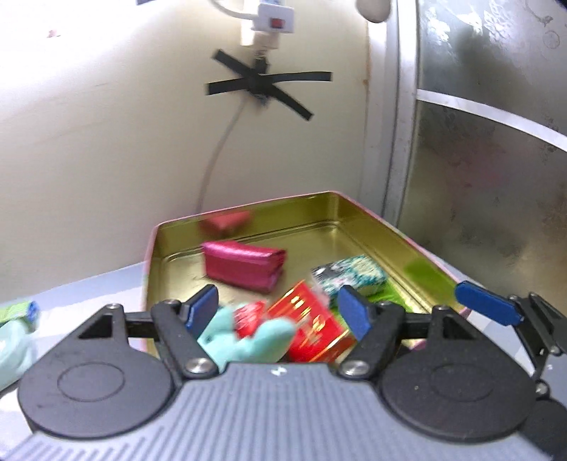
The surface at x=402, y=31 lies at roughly 38 cm from the camera.
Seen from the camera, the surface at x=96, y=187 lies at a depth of 32 cm.
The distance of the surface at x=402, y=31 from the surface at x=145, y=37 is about 47 cm.
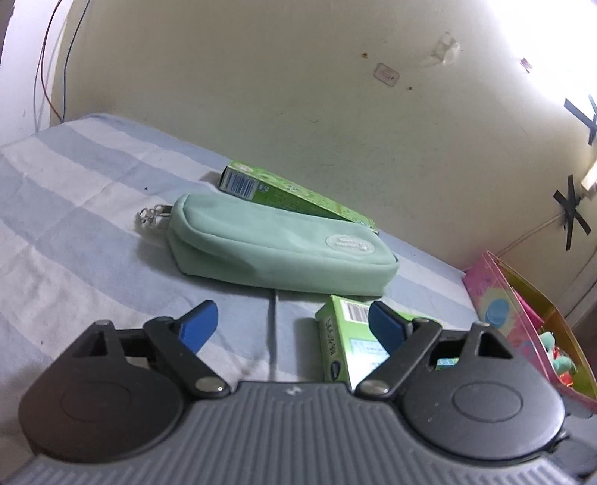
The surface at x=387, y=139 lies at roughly 35 cm from the camera.
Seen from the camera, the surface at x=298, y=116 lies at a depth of 33 cm.
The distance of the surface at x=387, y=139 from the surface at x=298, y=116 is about 13 cm.
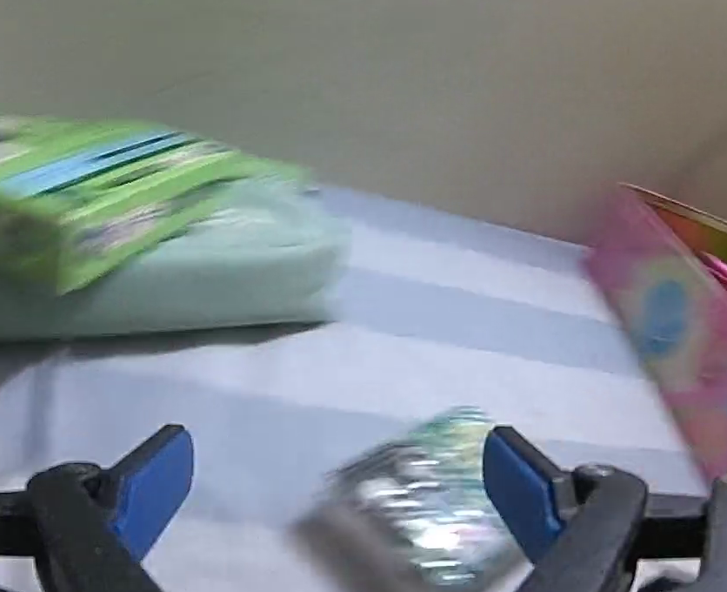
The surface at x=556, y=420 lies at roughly 29 cm from the camera.
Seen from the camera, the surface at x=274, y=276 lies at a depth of 26 cm.
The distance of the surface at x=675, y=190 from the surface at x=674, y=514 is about 51 cm.
